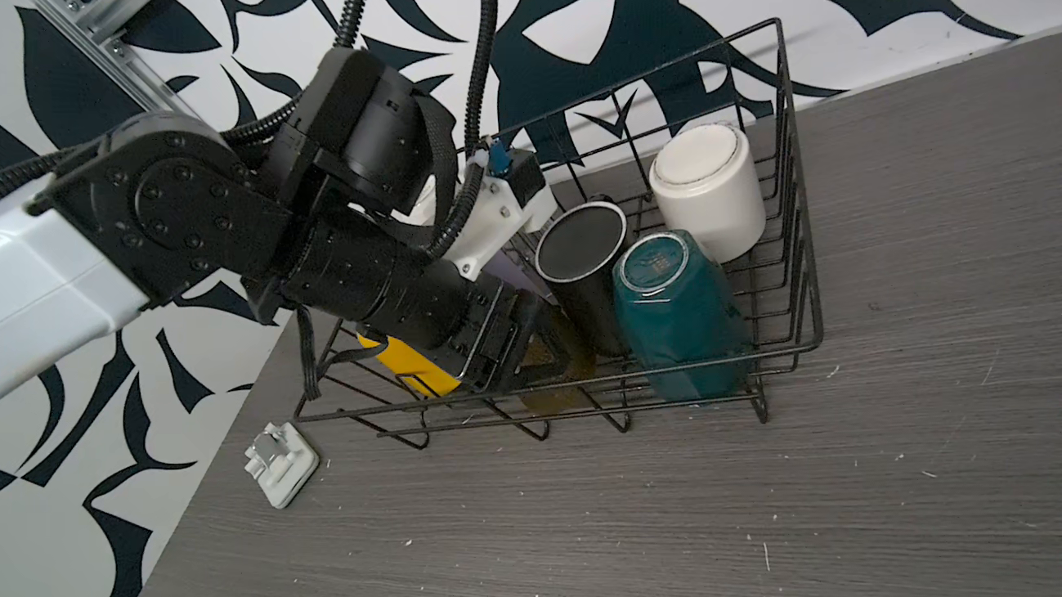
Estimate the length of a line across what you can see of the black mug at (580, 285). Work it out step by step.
Actual size ≈ 10.0 cm
Edges: (580, 334), (582, 205)
Size in the image = √((582 − 580)² + (334 − 205)²) = 129 px
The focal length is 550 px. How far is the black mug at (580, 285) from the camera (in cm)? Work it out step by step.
Distance = focal length × actual size ÷ size in the image = 550 × 10.0 ÷ 129 = 42.6 cm
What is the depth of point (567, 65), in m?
0.650
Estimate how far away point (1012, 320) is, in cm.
36.9
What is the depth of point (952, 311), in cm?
39.2
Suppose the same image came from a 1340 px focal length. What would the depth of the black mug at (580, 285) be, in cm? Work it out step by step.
Distance = focal length × actual size ÷ size in the image = 1340 × 10.0 ÷ 129 = 103.9 cm
